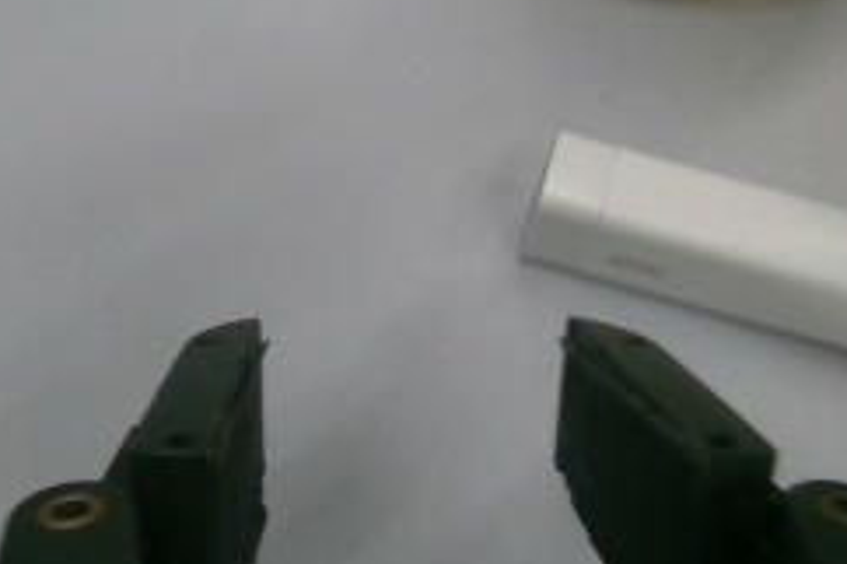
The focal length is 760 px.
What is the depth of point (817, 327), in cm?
14.3
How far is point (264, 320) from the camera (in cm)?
15.0
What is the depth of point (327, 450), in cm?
13.9
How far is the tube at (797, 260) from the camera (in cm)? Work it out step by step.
True size ≈ 2.4 cm
Edge pixels: (778, 330), (812, 205)
Apparent size = √((812 − 778)² + (330 − 205)²) = 130 px
Depth = focal length × true size / apparent size = 760 × 2.4 / 130 = 14.0 cm
